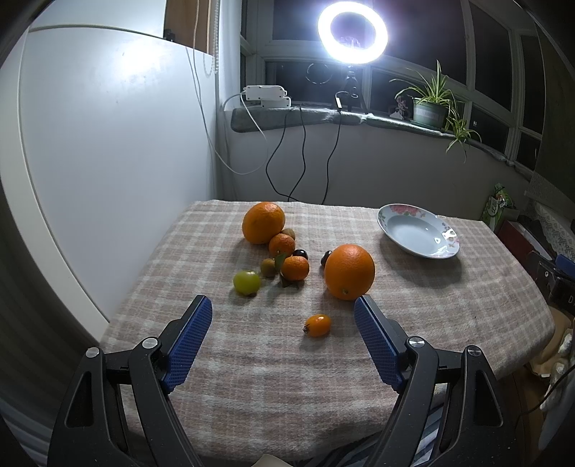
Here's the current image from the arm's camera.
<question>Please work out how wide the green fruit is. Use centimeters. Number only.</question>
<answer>3.6</answer>
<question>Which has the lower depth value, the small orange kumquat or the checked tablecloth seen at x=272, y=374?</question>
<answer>checked tablecloth</answer>
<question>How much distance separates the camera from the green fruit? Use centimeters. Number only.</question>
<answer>27.0</answer>
